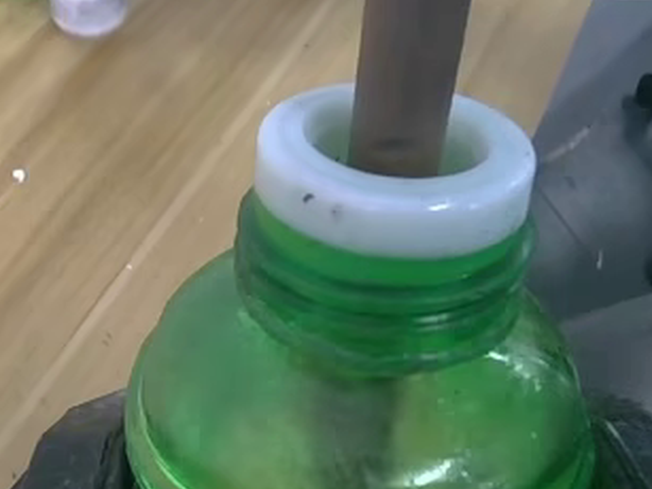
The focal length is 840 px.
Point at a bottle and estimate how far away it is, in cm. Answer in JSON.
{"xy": [359, 447], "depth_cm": 6.5}
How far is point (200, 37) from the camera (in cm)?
32.7
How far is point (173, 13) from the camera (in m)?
0.33
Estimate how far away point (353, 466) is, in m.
0.07
